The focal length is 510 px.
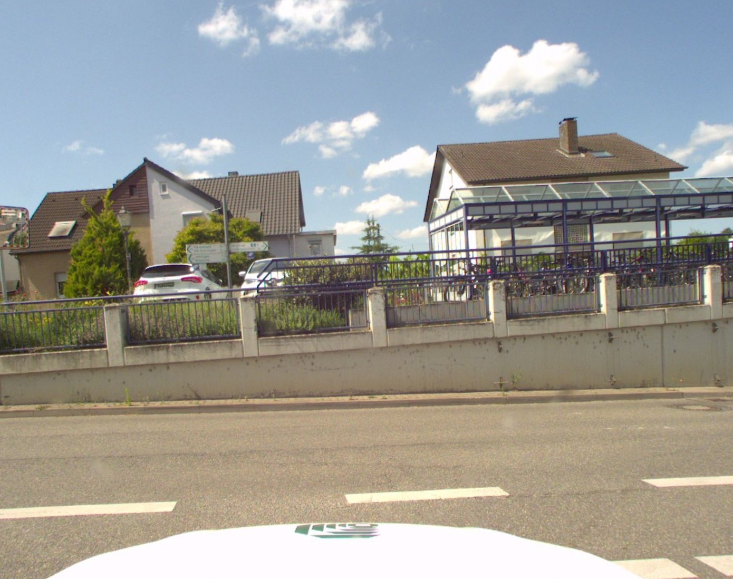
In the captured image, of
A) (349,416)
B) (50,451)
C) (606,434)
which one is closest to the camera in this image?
(50,451)

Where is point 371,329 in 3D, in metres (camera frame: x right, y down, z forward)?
(0.06, 0.82, 10.30)

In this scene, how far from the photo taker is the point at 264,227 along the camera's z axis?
97.8 feet

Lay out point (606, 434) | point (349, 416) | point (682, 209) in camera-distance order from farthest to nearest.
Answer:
point (682, 209) > point (349, 416) > point (606, 434)

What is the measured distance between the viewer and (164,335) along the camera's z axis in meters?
9.76

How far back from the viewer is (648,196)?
14.7 metres

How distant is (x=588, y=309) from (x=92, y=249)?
22.5 m

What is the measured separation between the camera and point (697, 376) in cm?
1190

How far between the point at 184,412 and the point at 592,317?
8624 millimetres

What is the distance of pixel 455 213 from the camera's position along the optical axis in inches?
562

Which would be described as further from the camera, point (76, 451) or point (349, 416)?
point (349, 416)

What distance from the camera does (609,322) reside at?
37.4ft

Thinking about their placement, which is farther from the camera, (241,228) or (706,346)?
(241,228)

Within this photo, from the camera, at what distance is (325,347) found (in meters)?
10.1

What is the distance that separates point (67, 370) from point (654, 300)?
491 inches

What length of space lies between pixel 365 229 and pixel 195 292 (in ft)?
146

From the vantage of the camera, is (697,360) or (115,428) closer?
(115,428)

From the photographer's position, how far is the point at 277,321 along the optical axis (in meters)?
10.2

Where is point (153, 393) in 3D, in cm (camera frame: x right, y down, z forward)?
(-420, 200, 958)

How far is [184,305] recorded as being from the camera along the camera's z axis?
37.6ft

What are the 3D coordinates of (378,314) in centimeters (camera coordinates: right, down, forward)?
(19, 51, 1034)

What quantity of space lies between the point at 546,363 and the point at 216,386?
22.7ft

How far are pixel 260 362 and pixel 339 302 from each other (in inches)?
82.8
